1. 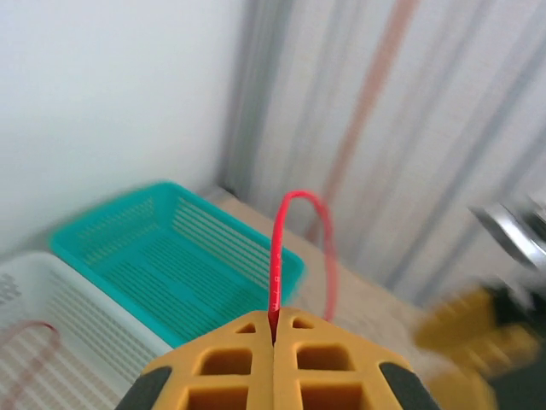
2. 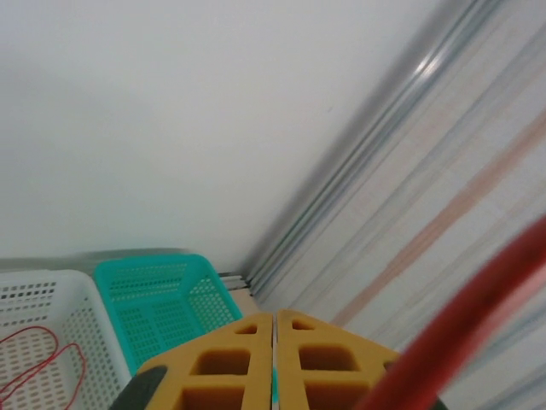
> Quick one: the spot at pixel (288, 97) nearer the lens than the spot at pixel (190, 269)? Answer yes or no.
Yes
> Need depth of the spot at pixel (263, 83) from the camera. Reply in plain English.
The range from the camera to the spot at pixel (263, 83) is 60.6 cm.
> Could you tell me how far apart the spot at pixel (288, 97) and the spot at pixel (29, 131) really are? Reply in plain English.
The distance from the spot at pixel (288, 97) to the spot at pixel (29, 131) is 43.9 cm.
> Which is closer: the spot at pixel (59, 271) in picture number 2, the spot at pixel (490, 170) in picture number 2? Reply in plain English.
Of the spot at pixel (59, 271) in picture number 2 and the spot at pixel (490, 170) in picture number 2, the lower depth value goes to the spot at pixel (59, 271) in picture number 2.
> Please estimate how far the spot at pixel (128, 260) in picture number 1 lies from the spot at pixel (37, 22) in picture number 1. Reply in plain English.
From the spot at pixel (128, 260) in picture number 1 to the spot at pixel (37, 22) in picture number 1 it is 39.8 cm.
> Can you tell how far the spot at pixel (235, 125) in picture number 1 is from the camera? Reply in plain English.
The spot at pixel (235, 125) in picture number 1 appears at a camera distance of 85.9 cm.
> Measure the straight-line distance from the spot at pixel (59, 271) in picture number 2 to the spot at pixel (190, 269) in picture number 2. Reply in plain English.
The distance separating the spot at pixel (59, 271) in picture number 2 and the spot at pixel (190, 269) in picture number 2 is roughly 28.0 cm.
